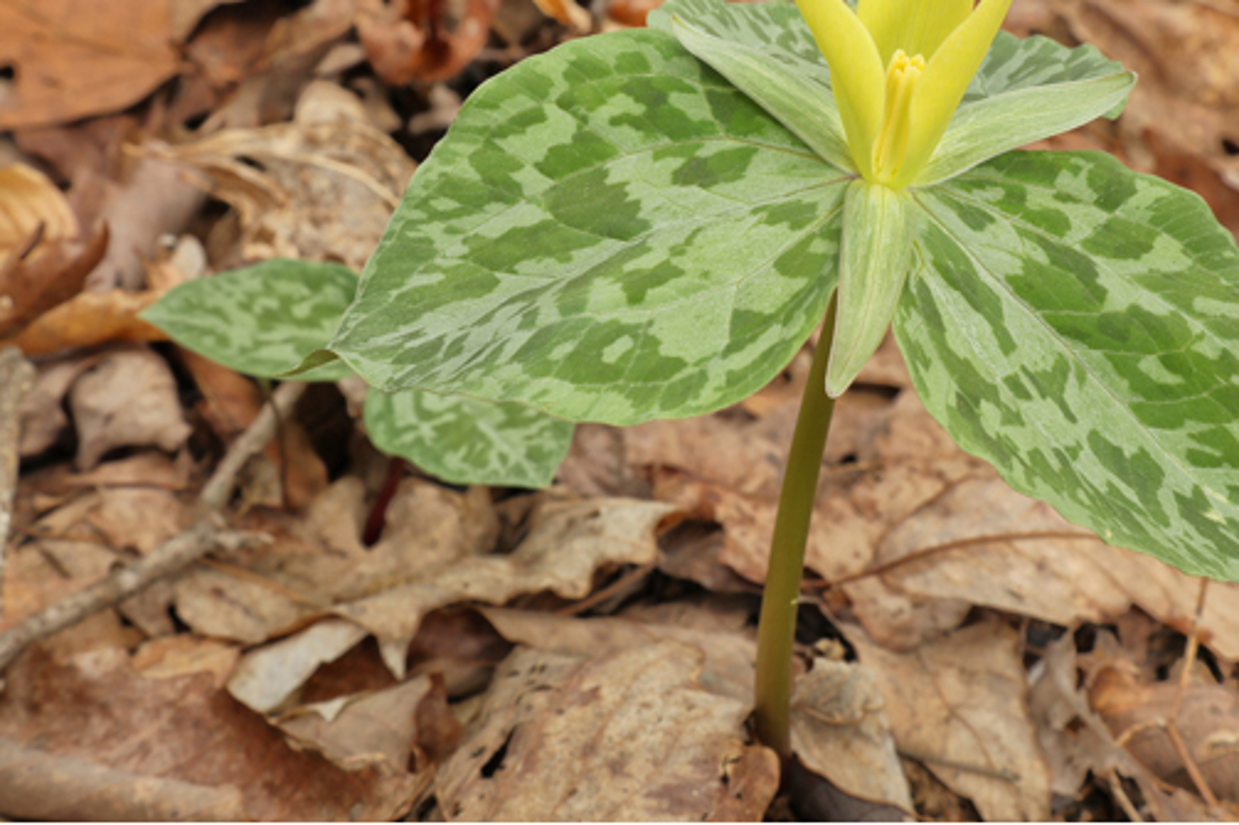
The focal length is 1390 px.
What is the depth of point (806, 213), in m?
0.179
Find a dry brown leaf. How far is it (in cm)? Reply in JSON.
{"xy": [405, 572], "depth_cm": 27.4}
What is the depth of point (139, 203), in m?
0.332
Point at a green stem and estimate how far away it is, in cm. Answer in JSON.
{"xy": [791, 550], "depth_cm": 20.3}
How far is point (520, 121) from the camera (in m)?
0.176
